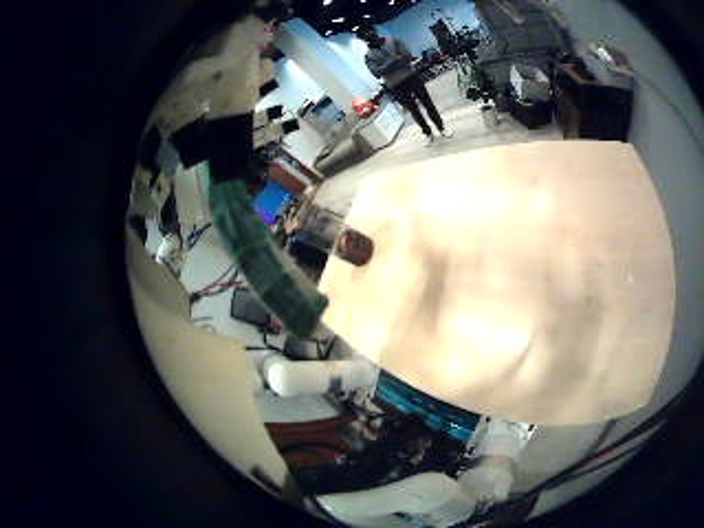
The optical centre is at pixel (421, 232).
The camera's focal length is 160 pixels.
Q: Between the point at (392, 102) and the point at (474, 183), what's the distance?
(A) 0.710 m
(B) 7.248 m
(C) 3.340 m
(D) 1.540 m
A: (C) 3.340 m
Q: Between the point at (515, 181) and the point at (438, 383), what's the distance?
(A) 0.387 m
(B) 0.561 m
(C) 0.815 m
(D) 1.182 m
A: (B) 0.561 m
Q: Between the point at (518, 306) and the point at (372, 271), what's the distance?
(A) 0.449 m
(B) 0.749 m
A: (A) 0.449 m
Q: What's the camera's distance to the point at (474, 183)?
(A) 0.809 m
(B) 0.305 m
(C) 0.497 m
A: (C) 0.497 m
Q: Between the point at (518, 306) and the point at (515, 181), which is at greater depth?
(A) the point at (518, 306)
(B) the point at (515, 181)
A: (B) the point at (515, 181)
Q: distance from camera to the point at (372, 271)?
(A) 0.548 m
(B) 0.277 m
A: (A) 0.548 m
Q: does the point at (392, 102) sit closer to the lens than the point at (478, 106) does
(A) Yes
(B) No
A: (B) No
Q: please estimate depth for the point at (438, 383)
(A) 0.293 m
(B) 0.145 m
A: (A) 0.293 m
